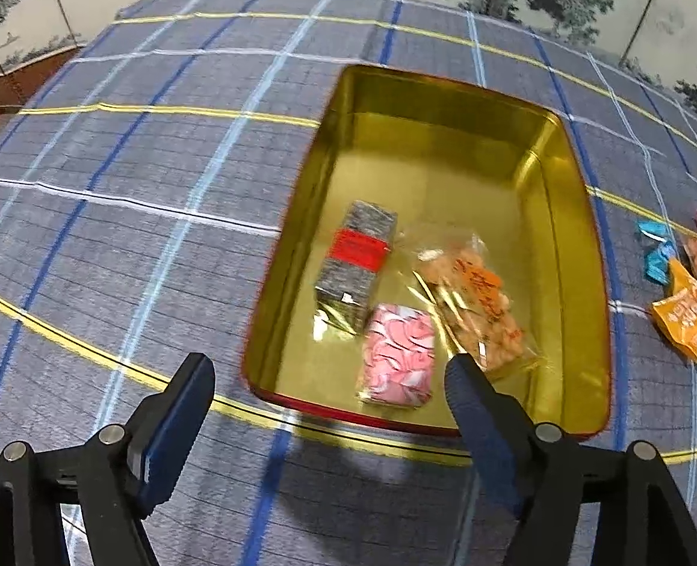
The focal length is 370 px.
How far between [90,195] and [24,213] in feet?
0.249

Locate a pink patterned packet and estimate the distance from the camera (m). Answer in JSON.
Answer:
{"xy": [399, 362], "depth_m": 0.167}

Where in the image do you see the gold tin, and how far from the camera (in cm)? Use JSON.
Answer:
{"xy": [572, 225], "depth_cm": 21.1}

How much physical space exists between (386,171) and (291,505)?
8.65 inches

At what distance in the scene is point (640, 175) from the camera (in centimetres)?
28.4

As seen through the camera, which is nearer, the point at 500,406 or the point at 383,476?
the point at 500,406

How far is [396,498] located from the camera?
16.3cm

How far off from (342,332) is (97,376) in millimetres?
149

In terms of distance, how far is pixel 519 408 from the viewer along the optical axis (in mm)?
85

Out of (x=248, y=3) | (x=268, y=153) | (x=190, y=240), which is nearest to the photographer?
(x=190, y=240)

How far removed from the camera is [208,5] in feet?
1.291

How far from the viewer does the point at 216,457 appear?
0.166 metres

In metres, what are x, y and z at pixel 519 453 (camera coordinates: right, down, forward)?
(0.038, 0.038, 0.070)

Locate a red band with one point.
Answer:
[359,261]

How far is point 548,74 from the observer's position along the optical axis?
35.0cm

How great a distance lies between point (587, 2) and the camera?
0.617 meters

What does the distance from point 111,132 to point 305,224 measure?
0.719 feet

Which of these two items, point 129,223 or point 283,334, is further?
point 129,223

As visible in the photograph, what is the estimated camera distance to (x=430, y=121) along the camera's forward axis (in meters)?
0.274

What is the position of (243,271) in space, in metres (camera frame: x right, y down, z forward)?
(-0.062, -0.006, 0.214)
